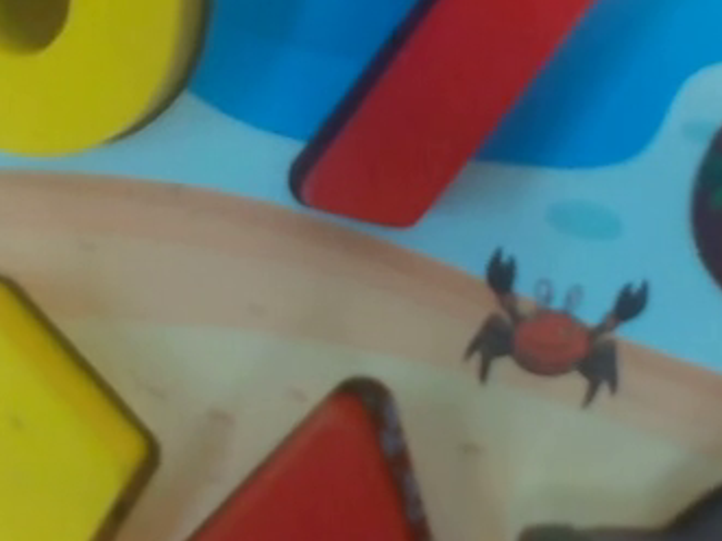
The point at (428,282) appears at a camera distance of 129mm.
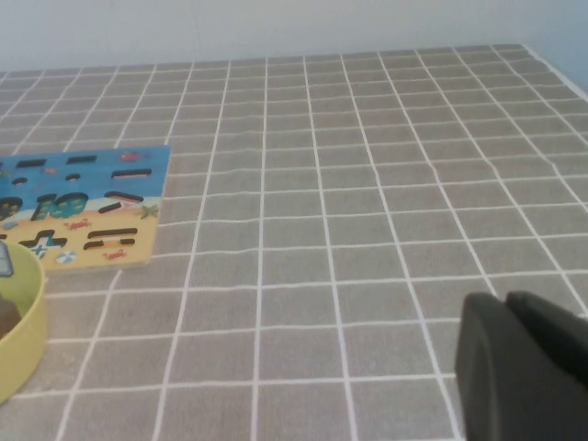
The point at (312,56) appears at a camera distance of 713mm.
